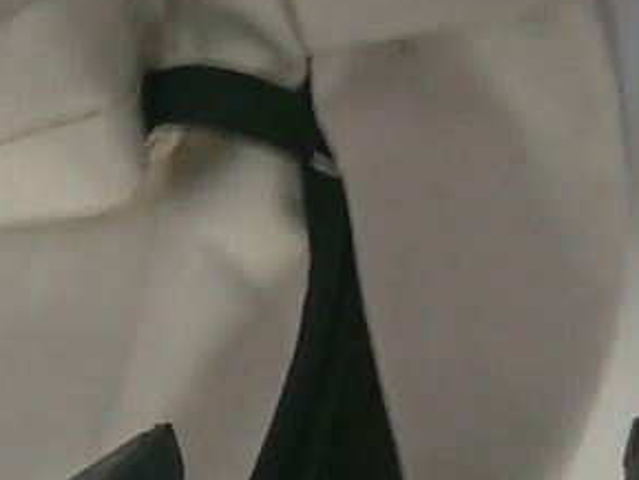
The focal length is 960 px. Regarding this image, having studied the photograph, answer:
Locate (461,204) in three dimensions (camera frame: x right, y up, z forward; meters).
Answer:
(0.022, 0.005, 0.149)

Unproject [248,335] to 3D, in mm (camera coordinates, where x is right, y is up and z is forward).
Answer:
(-12, -17, 168)

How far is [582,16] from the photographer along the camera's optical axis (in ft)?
0.487

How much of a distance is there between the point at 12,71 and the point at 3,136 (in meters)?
0.013

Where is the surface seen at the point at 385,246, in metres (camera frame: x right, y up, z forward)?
(0.010, -0.001, 0.144)

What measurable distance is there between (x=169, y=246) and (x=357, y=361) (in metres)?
0.041

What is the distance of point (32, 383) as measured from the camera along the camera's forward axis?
0.195 m

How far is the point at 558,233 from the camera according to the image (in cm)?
15.3

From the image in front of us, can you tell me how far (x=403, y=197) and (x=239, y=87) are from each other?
32 millimetres

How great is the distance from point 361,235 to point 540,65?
4.0cm

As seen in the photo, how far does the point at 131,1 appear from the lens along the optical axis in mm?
161

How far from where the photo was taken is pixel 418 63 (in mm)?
152

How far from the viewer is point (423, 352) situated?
14.3 centimetres

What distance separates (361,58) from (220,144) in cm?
2.9

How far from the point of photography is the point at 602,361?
0.518 ft

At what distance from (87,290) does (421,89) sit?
0.077 metres

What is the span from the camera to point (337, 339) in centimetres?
15.8

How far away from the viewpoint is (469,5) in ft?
0.478
